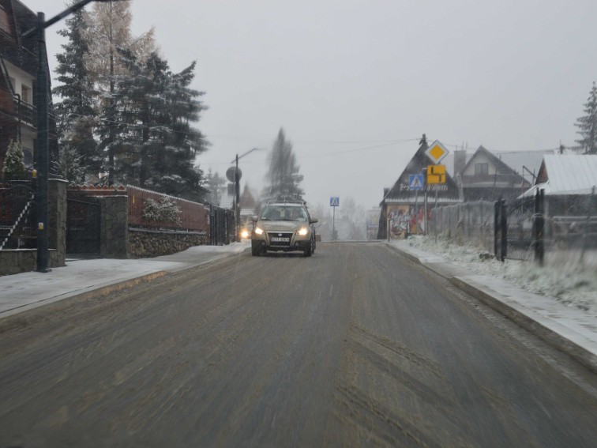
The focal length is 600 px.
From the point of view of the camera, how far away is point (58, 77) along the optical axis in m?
39.3

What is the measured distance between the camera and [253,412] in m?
3.64

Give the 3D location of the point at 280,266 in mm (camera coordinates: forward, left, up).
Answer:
(14877, 441, -1054)

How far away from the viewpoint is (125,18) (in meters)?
38.7

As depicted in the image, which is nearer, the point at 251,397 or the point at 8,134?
the point at 251,397

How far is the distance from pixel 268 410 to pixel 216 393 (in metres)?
0.50

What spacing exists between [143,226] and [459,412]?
15.1 meters

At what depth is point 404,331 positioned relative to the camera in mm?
6343

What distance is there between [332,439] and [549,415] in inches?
56.6

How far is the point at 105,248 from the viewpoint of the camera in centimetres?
1589

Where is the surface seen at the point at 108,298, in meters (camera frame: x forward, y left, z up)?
(8.86, 2.81, -1.10)

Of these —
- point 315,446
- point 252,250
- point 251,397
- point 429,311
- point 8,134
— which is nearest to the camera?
point 315,446

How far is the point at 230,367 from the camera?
15.4 feet

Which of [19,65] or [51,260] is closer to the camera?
[51,260]

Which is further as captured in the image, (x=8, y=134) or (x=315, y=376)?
(x=8, y=134)

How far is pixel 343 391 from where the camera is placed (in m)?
4.11

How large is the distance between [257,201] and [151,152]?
44.6 m

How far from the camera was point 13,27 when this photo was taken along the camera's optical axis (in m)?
25.7

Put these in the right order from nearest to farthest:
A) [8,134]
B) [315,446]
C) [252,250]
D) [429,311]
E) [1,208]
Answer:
1. [315,446]
2. [429,311]
3. [1,208]
4. [252,250]
5. [8,134]

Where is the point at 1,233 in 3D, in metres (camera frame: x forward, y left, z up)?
(12.13, 6.05, -0.19)

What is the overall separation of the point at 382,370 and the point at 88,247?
1277cm

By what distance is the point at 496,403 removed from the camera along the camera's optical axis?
3.93 metres

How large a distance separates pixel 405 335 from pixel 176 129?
29.7m
